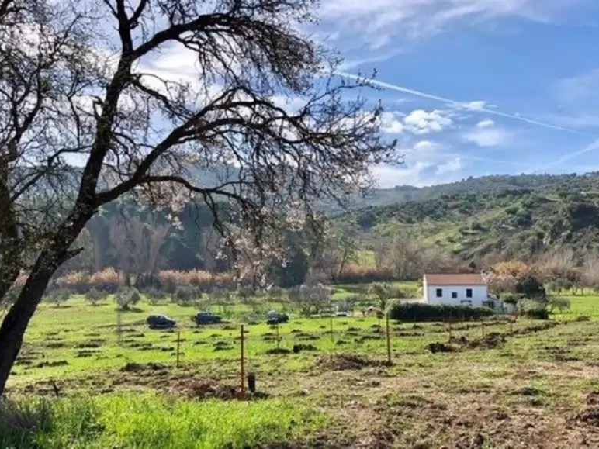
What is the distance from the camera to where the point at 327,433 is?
8393 mm

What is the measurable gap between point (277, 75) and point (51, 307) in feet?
232

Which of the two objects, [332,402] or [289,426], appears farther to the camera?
[332,402]

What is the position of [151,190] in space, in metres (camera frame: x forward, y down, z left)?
(13.87, -0.68, 2.94)

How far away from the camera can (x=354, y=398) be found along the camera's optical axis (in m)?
11.9

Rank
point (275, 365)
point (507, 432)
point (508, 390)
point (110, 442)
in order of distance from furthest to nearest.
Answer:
point (275, 365)
point (508, 390)
point (507, 432)
point (110, 442)

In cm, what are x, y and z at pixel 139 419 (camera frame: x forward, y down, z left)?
(812, 227, 186)

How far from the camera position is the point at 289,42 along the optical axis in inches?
473

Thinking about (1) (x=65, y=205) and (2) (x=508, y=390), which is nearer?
(1) (x=65, y=205)

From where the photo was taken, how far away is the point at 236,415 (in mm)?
8988

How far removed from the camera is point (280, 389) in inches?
592

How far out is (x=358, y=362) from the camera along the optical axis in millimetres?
21542

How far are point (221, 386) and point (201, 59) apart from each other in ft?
23.0

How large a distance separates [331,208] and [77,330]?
4261 cm

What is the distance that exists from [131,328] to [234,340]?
16297mm

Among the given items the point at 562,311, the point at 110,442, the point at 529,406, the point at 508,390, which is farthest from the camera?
the point at 562,311

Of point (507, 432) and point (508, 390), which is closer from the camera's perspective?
point (507, 432)

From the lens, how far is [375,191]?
40.7 ft

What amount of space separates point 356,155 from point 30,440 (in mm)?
6471

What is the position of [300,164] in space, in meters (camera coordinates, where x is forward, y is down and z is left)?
(11.89, -1.02, -0.02)

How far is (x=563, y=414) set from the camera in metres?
10.3

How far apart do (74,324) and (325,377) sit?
45086 millimetres

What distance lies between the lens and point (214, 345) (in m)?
35.7
